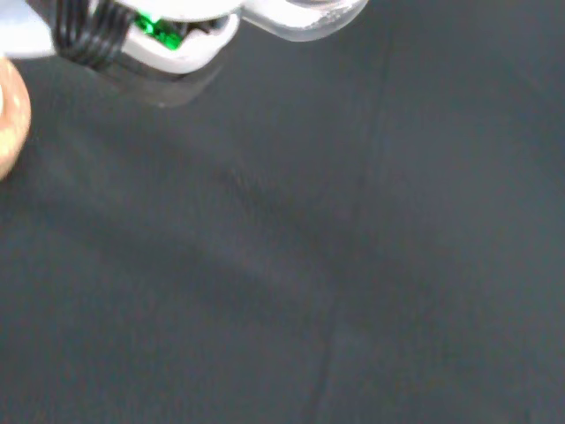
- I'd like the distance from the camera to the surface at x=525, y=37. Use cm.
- About 74.4 cm
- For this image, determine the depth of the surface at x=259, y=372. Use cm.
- About 34.7 cm
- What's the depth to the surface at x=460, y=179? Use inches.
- About 21.6 in
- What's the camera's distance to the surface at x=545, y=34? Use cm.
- About 79.0 cm
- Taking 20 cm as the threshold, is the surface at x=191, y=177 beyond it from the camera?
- Yes
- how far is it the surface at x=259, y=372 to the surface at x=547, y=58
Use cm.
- About 65.4 cm
